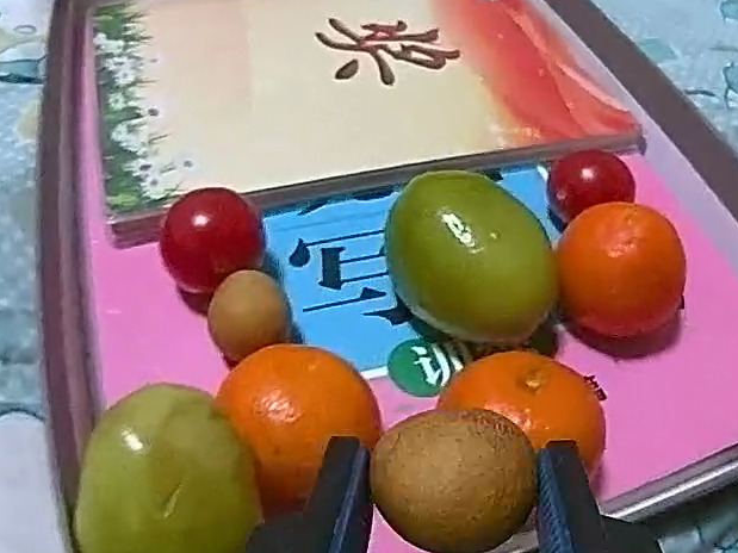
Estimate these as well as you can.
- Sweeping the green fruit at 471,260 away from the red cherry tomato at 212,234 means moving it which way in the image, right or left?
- right
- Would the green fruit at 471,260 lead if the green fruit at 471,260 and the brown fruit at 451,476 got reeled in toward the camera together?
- no
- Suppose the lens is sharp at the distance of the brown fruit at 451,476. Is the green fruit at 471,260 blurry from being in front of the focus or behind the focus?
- behind the focus
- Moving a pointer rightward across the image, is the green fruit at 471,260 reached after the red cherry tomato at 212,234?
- yes
